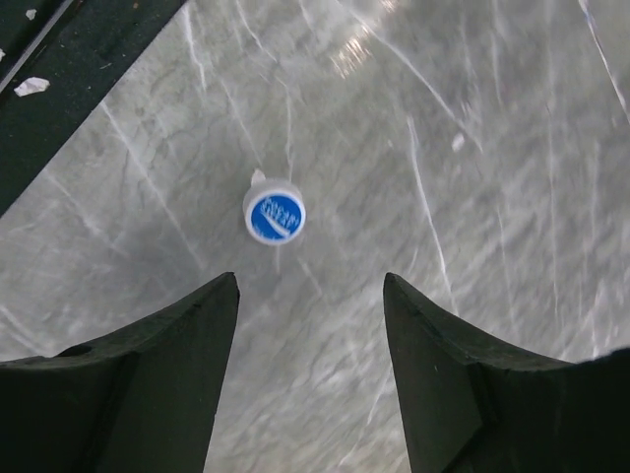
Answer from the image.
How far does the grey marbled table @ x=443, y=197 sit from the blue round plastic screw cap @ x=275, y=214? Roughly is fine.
0.10 metres or so.
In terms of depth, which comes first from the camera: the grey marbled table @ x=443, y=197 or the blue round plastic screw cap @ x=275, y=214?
the blue round plastic screw cap
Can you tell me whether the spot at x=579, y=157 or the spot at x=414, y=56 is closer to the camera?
That would be the spot at x=414, y=56.
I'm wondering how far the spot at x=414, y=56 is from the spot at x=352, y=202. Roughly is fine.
The distance is about 0.08 metres.
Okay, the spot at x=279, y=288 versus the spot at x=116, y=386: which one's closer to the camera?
The closer one is the spot at x=116, y=386.
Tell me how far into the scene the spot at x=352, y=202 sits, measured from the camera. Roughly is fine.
Depth: 0.21 metres.
